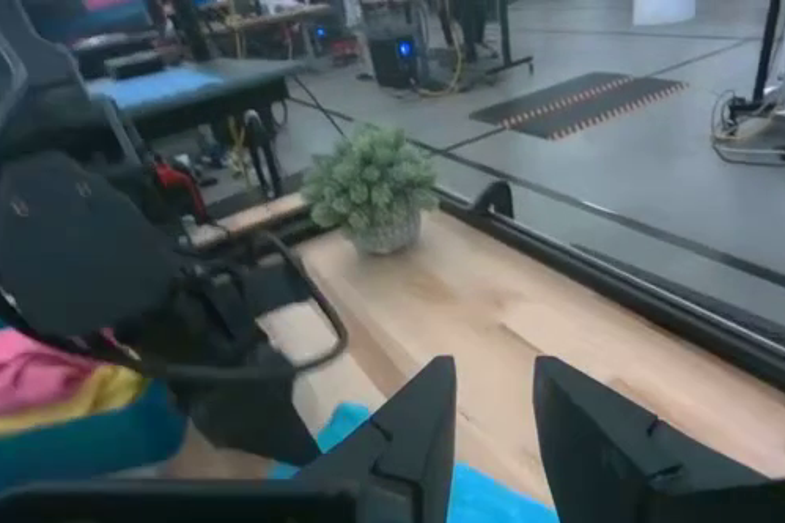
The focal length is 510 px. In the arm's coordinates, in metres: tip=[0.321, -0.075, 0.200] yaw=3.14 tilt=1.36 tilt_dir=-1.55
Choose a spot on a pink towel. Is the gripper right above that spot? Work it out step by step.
Pink towel: pixel (8, 375)
Spot straight below the gripper: below the picture
Error right in the picture ≈ -0.348 m
Error up in the picture ≈ 0.194 m
Picture right, in the arm's axes = (cos(yaw), sin(yaw)) = (cos(3.14), sin(3.14)) = (-1.000, 0.002)
Picture up, in the arm's axes = (-sin(yaw), cos(yaw)) = (-0.002, -1.000)
Move = error right × picture right + error up × picture up = -0.348 × (-1.000, 0.002) + 0.194 × (-0.002, -1.000) = (0.348, -0.195) m
New position = tip + move = (0.321, -0.075) + (0.348, -0.195) = (0.669, -0.270) m
Length of the move = √(0.348² + (-0.195)²) = 0.399 m
Lined up (within 0.02 m)? 0.399 ≥ 0.02, so no
